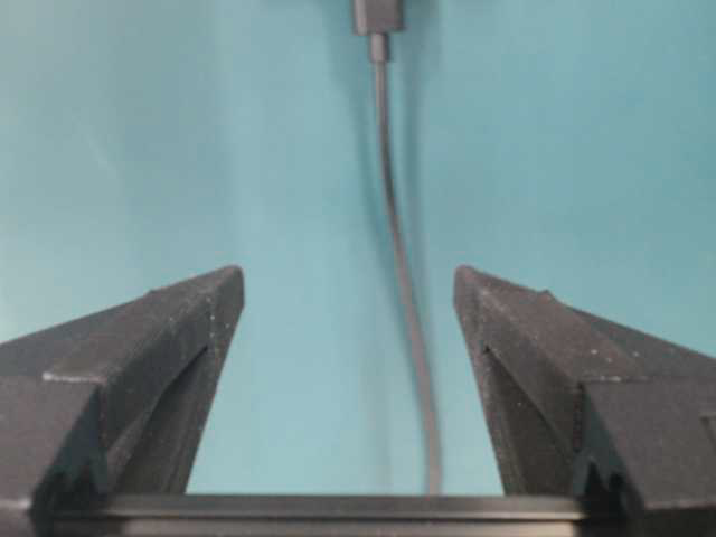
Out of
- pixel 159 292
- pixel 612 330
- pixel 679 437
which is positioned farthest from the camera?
pixel 159 292

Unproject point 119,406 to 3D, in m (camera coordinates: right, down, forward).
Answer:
(-0.031, 0.017, 0.095)

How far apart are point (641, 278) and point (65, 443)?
0.19m

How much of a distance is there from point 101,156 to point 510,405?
0.14 meters

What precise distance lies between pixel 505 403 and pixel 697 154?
0.14 m

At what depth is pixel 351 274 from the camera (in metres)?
0.22

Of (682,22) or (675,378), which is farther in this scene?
(682,22)

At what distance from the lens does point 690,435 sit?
3.06 inches

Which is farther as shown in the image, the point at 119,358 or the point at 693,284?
the point at 693,284

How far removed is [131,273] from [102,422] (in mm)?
125

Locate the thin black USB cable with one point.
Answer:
(394, 214)

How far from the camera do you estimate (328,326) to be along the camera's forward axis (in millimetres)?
218

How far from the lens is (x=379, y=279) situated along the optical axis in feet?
0.71

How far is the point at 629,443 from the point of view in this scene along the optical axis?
0.08 metres

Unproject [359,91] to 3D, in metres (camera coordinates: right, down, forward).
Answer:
(0.002, -0.053, 0.206)

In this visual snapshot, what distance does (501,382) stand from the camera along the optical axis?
5.08 inches

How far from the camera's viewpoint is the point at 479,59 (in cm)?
20.9

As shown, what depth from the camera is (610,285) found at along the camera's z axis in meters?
0.23
